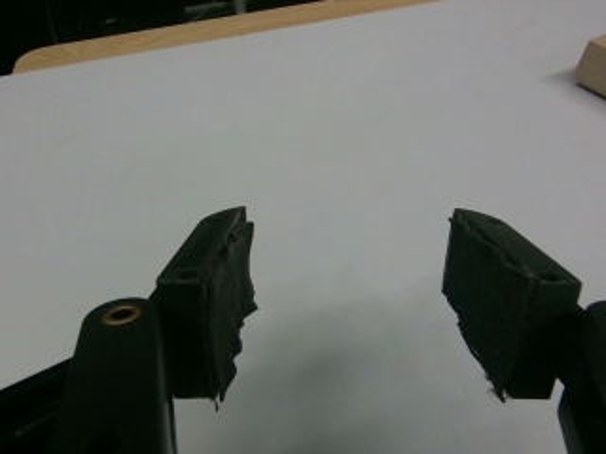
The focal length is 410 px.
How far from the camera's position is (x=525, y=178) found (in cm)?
21.4

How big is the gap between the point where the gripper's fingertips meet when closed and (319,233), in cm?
8.3

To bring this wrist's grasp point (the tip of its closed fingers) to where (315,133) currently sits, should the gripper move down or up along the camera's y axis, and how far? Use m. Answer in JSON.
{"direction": "up", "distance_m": 0.064}

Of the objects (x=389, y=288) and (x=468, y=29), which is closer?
(x=389, y=288)

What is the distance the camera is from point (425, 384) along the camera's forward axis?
0.146 meters

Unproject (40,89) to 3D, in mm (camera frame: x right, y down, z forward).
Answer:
(-191, -100, 302)

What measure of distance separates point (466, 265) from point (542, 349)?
25 millimetres

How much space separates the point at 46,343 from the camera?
0.165 meters

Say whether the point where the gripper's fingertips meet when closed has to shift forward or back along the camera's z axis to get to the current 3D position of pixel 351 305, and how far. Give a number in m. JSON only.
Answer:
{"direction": "forward", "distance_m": 0.056}

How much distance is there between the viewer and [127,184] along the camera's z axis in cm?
22.8

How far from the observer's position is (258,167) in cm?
23.1

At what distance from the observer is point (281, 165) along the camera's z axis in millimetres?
232

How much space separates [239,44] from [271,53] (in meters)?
0.034

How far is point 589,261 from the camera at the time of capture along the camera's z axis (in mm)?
176

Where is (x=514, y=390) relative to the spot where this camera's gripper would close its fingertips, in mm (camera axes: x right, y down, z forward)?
(30, 25, -34)

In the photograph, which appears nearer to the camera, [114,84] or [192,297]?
[192,297]

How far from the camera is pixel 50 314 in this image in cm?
17.4

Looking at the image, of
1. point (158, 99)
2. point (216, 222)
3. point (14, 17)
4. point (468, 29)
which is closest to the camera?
point (216, 222)

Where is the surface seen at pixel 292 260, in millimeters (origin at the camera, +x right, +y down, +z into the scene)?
(-5, 15, 187)

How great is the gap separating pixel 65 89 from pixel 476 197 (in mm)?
290

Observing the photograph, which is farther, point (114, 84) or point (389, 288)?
point (114, 84)

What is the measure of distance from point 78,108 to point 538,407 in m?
0.310

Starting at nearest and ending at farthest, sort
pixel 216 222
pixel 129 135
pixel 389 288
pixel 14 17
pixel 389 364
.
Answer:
pixel 216 222 < pixel 389 364 < pixel 389 288 < pixel 129 135 < pixel 14 17

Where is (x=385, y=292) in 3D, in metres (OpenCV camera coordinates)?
(0.035, 0.028, 0.173)

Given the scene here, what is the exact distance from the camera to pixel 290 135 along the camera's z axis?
25.0 cm

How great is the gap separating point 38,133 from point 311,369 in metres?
0.234

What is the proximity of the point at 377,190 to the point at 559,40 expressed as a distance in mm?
229
